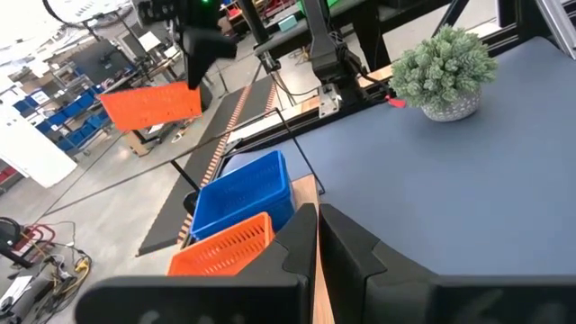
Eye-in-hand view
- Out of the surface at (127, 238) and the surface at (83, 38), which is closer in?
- The surface at (127, 238)
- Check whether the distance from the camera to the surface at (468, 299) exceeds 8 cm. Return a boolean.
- False
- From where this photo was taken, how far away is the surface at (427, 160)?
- Approx. 45.4 cm
